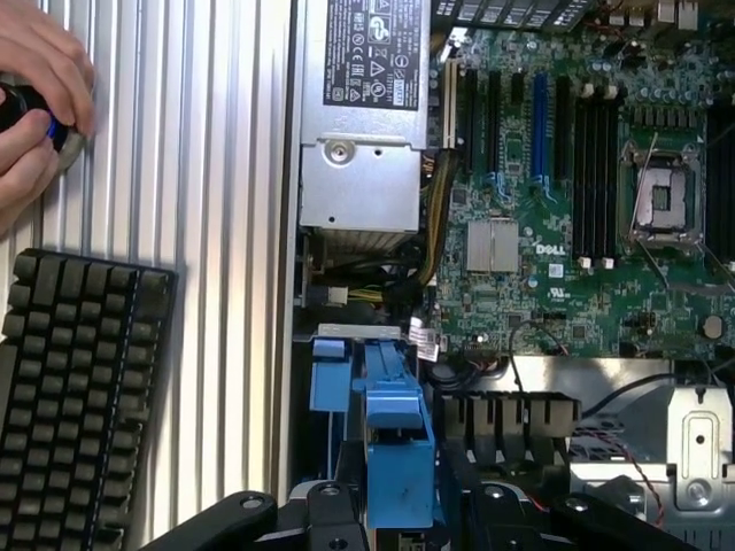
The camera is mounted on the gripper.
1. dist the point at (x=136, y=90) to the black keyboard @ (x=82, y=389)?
25.7cm.
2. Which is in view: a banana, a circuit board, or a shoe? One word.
Motherboard
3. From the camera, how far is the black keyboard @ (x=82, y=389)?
34.8cm.
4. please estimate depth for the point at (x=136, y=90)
39.3cm.
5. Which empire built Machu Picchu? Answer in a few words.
The Inca Empire.
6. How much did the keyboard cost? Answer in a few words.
Can't tell from the photo.
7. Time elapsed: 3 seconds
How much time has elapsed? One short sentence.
3 seconds have elapsed.
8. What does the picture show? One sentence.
An open computer case with a green Dell circuit board and blue plastic parts sits beside a black keyboard on a ridged metallic-looking surface, with a person's hand at the upper left and black gripper fingers at the bottom.
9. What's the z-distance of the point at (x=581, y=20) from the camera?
38.2cm.
